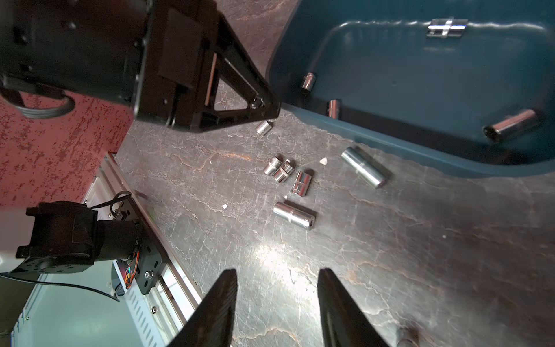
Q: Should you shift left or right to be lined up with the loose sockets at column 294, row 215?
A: Right.
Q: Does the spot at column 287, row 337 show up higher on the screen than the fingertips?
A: No.
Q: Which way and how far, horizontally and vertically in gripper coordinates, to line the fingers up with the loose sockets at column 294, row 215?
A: Right: 2.3 centimeters, then down: 5.4 centimeters.
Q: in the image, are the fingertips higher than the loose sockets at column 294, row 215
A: No.
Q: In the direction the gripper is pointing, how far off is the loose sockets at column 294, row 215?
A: 11.4 centimeters.
